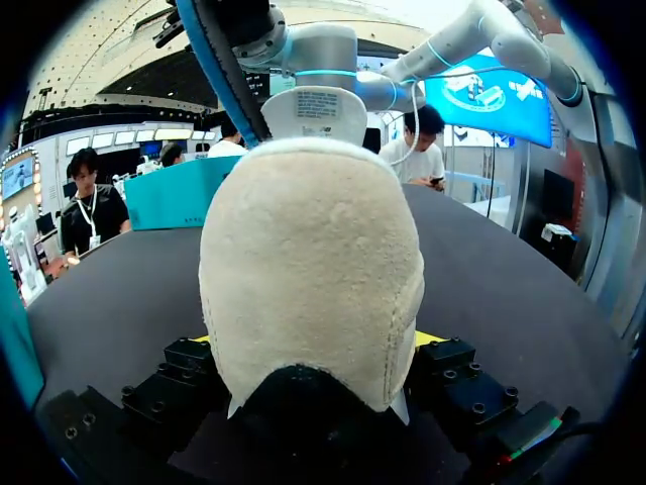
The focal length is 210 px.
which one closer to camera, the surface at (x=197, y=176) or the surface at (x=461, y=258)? surface at (x=461, y=258)
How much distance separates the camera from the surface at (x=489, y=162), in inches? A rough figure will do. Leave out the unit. 100
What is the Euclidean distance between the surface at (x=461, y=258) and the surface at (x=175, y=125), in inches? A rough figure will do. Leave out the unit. 307
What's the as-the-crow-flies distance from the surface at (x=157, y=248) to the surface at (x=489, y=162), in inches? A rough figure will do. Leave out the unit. 161
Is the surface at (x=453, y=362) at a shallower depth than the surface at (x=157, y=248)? yes
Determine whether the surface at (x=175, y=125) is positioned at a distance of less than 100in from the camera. no
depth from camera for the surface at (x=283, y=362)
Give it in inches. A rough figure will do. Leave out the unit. 2
